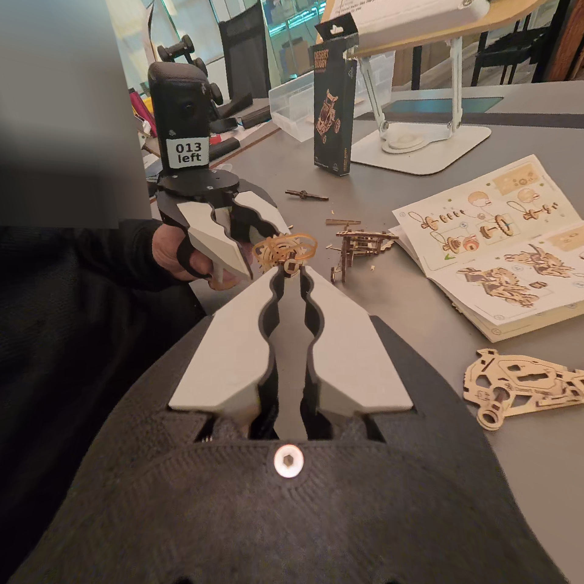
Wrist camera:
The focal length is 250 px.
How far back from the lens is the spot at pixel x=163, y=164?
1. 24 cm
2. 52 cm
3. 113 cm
1
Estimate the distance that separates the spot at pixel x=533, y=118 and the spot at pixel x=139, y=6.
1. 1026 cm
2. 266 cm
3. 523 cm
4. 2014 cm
3
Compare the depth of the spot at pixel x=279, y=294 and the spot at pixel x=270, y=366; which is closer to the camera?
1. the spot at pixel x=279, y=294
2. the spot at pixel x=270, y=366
2
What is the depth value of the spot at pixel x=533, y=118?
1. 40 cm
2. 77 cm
1
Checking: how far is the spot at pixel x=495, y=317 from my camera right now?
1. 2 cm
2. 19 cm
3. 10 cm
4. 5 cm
2
